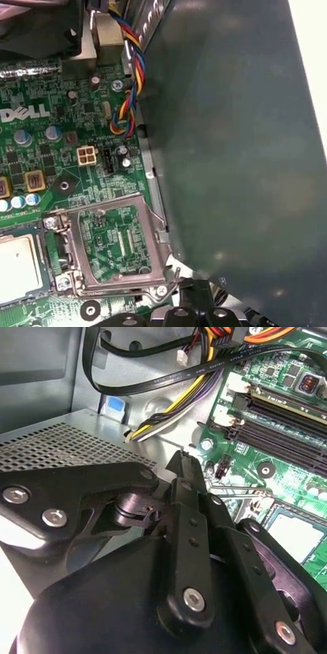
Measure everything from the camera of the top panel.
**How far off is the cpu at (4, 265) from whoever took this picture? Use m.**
The cpu at (4, 265) has a depth from the camera of 0.170m.

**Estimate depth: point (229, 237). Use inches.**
The distance between the lens and point (229, 237) is 4.8in.

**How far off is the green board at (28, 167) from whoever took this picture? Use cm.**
The z-distance from the camera to the green board at (28, 167) is 18.3cm.

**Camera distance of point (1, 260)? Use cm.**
In this image, the depth of point (1, 260) is roughly 16.9cm.

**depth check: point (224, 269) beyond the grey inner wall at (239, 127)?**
yes

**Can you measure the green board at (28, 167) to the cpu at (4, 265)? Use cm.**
A string stretched from the green board at (28, 167) to the cpu at (4, 265) would measure 5.4cm.

